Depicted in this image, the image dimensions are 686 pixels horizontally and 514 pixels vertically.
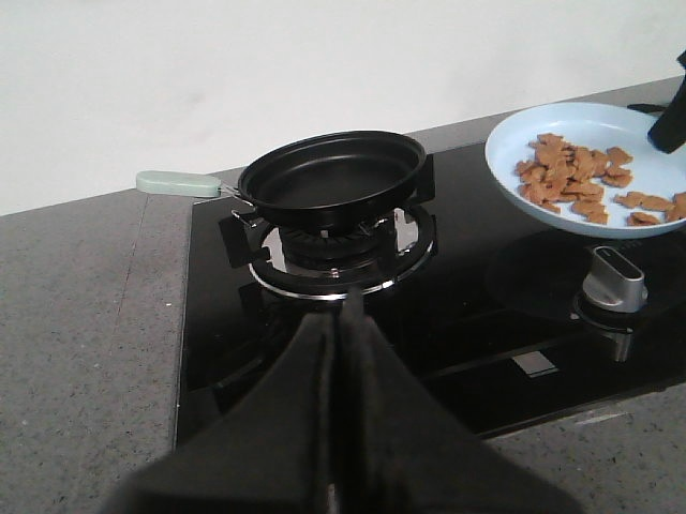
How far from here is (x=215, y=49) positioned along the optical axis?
65.6cm

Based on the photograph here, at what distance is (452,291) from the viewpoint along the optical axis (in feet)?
1.396

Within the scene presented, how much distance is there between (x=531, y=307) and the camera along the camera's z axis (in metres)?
0.396

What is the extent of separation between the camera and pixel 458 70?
74.3 centimetres

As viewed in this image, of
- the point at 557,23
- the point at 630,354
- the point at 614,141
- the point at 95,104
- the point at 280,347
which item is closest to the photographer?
the point at 630,354

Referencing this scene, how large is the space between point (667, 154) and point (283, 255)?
35.9 centimetres

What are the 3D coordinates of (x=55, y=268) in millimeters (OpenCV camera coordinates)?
(-303, 37, 557)

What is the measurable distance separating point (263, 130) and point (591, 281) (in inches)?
18.84

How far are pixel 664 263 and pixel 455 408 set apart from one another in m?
0.220

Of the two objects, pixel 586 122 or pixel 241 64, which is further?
pixel 241 64

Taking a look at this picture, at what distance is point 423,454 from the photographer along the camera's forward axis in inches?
2.54

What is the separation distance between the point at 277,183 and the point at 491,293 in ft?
0.718

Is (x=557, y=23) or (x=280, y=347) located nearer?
(x=280, y=347)

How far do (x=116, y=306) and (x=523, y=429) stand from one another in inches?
14.06

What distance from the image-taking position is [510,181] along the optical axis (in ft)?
1.542

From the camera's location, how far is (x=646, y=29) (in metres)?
0.776

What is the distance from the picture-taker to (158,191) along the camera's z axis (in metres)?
0.408

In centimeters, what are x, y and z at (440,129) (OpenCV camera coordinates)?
(14.1, -15.3, 77.0)

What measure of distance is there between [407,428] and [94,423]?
35.5cm

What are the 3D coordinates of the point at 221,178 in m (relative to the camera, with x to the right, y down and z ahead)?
(-0.166, -0.075, 0.714)

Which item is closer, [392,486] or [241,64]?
[392,486]

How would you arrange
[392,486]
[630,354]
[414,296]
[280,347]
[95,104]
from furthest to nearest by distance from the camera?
[95,104] > [414,296] > [280,347] > [630,354] > [392,486]

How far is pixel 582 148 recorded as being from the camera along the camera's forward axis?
481 mm
